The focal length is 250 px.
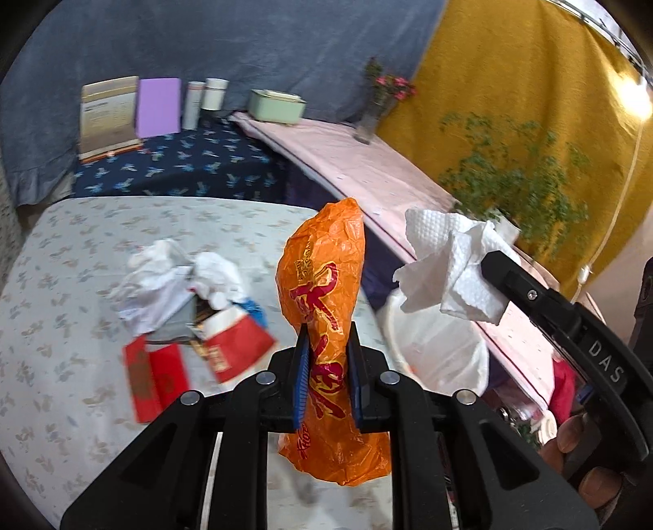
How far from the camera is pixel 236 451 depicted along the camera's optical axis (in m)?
0.047

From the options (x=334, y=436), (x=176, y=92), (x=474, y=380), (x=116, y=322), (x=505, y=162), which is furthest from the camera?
(x=505, y=162)

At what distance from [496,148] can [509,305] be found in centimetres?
59.1

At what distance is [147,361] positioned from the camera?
18.3 cm

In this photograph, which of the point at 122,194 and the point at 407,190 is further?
the point at 407,190

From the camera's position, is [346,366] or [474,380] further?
[474,380]

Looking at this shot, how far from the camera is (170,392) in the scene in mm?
207

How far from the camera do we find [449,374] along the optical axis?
46.1cm

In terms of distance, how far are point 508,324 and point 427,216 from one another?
52.5cm

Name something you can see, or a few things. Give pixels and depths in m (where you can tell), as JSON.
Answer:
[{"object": "orange bag", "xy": [323, 285], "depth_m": 0.110}, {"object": "red packet", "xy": [155, 377]}, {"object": "red cup", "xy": [239, 347], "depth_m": 0.241}]

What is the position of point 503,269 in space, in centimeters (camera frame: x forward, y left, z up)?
(11.8, -10.0, -0.3)

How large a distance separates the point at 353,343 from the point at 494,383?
0.774 meters

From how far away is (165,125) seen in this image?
0.647 metres

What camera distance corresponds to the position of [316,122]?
1066 millimetres

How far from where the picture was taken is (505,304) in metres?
0.116

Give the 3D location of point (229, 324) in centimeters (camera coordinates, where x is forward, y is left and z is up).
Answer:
(24.6, 10.4, -6.3)

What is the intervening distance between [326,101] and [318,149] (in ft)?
1.574

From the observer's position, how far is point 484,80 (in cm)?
67.2
